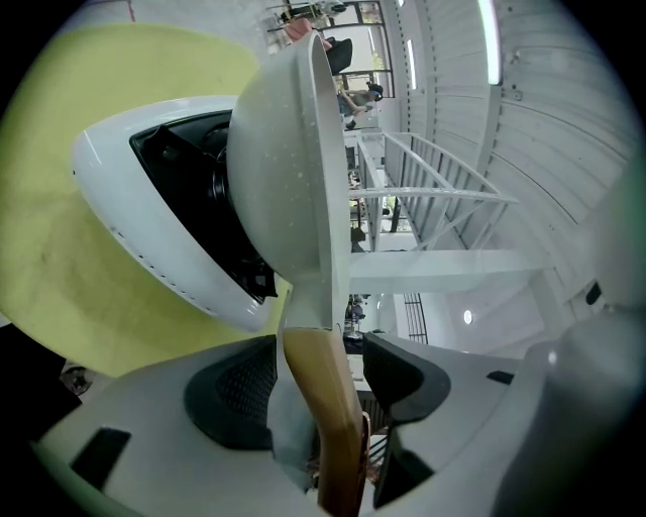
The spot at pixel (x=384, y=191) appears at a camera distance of 74.0 centimetres.
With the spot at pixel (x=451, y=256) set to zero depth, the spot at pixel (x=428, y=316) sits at 422.2 centimetres.
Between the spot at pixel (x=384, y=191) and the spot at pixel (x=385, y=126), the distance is 479.5 centimetres.
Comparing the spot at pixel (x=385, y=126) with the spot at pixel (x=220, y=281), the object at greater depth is the spot at pixel (x=385, y=126).
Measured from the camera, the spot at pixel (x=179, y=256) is 10.1 centimetres away.
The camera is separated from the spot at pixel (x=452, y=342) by 429.4 centimetres.
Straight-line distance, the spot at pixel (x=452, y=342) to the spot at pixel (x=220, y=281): 725.2 centimetres.
